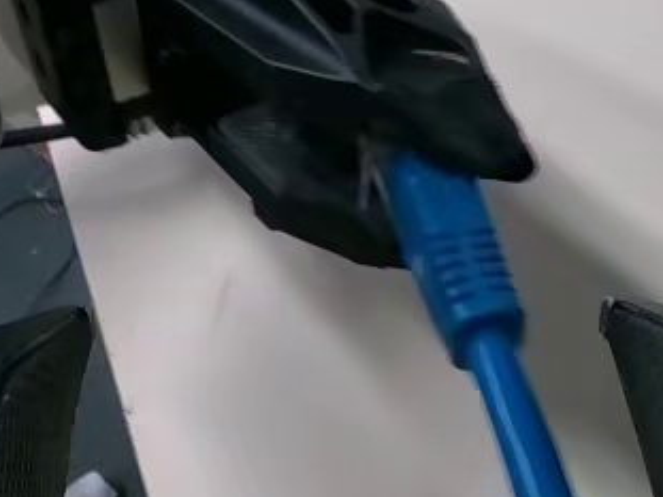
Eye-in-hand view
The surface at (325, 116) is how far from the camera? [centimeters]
Roughly 11.6 centimeters from the viewpoint.
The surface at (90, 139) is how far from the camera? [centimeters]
Roughly 15.1 centimeters from the viewpoint.
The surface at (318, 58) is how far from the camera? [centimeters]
Roughly 11.3 centimeters from the viewpoint.
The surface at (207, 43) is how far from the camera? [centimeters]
Roughly 13.0 centimeters from the viewpoint.
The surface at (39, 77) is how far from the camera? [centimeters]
Roughly 15.5 centimeters from the viewpoint.
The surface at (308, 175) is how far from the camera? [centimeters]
Roughly 13.1 centimeters from the viewpoint.
